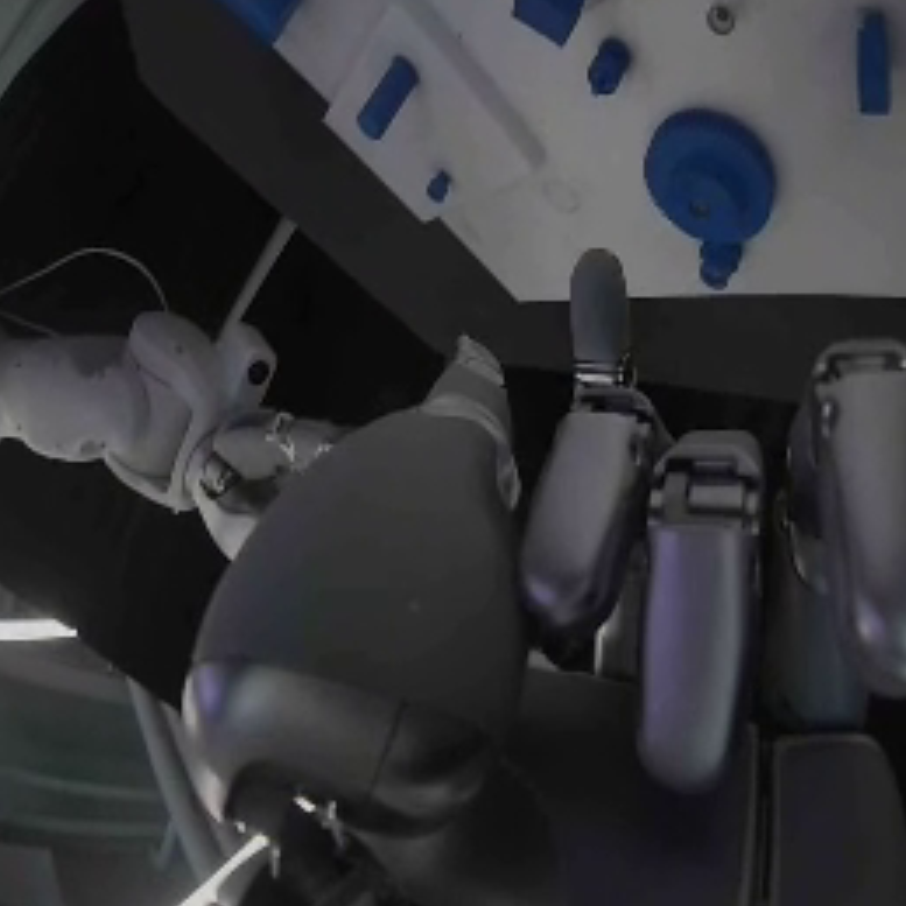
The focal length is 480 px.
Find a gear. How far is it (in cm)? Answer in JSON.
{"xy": [711, 180], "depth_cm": 18.7}
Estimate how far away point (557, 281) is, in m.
0.384
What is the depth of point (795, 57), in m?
0.139
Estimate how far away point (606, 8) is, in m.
0.170
